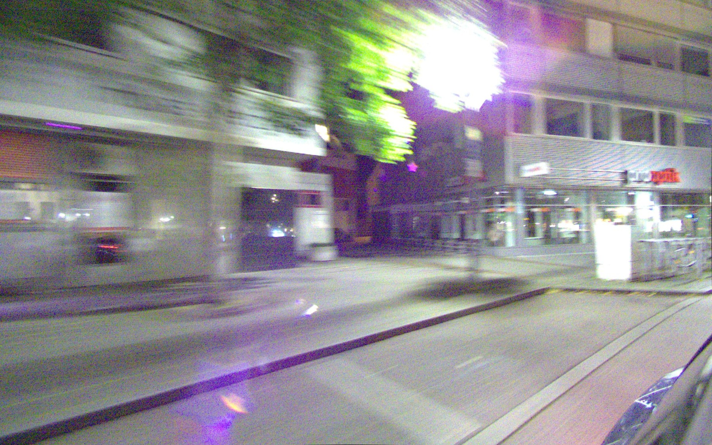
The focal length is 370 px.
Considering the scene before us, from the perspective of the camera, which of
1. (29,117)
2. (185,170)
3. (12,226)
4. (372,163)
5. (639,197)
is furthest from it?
(372,163)

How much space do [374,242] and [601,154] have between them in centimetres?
1637

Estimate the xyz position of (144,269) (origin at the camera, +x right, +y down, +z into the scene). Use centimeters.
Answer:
(-487, 116, 867)

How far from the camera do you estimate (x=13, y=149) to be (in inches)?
287

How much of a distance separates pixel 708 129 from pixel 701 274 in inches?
670

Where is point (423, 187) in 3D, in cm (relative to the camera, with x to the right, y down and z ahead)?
(406, -165, 2064)

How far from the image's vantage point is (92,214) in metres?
7.97

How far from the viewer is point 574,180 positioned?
15.3 metres

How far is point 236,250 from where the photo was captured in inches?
398

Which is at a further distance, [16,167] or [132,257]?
[132,257]

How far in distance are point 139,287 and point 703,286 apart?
39.2 ft

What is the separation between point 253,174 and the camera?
10509mm

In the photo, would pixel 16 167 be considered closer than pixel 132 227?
Yes

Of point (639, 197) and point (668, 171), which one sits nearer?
point (668, 171)

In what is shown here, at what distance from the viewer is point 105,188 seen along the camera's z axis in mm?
8115

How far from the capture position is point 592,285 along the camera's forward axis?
7.70 m

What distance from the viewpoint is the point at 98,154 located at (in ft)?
25.4

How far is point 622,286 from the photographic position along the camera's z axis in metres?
7.68

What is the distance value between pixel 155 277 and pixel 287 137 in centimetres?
477

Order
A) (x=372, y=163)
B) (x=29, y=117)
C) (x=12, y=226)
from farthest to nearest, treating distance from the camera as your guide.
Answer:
(x=372, y=163), (x=12, y=226), (x=29, y=117)

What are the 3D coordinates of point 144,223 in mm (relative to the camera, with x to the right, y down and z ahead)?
(-4898, 130, 8718)

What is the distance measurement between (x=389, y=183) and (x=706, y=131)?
18054mm

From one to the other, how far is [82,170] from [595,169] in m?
17.9
